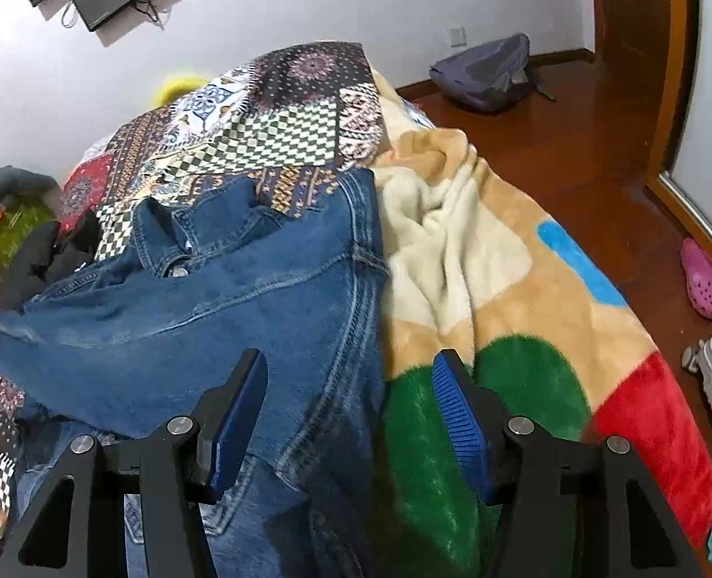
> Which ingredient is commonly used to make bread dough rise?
Yeast
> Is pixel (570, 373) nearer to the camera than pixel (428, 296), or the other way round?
Pixel (570, 373)
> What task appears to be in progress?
Handling or folding clothing
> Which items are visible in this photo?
A denim garment, a patterned patchwork cloth, a colourful fuzzy blanket, a grey bag, a pink shoe and two black grippers are visible.
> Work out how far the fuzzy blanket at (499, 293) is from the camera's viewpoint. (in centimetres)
21.3cm
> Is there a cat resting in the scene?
No, there is no cat.
